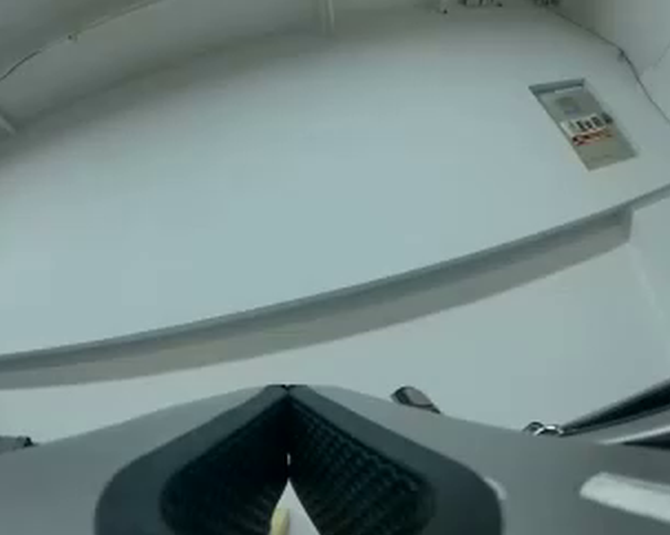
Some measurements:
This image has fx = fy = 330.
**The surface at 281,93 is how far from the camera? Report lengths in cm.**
159.3 centimetres

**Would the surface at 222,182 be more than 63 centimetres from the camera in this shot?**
yes

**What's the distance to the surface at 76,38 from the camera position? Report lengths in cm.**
126.4 centimetres

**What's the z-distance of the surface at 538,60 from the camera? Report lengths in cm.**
163.8 centimetres

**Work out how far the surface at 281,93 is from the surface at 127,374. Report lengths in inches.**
62.3 inches

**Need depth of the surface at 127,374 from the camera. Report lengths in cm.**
129.7 centimetres

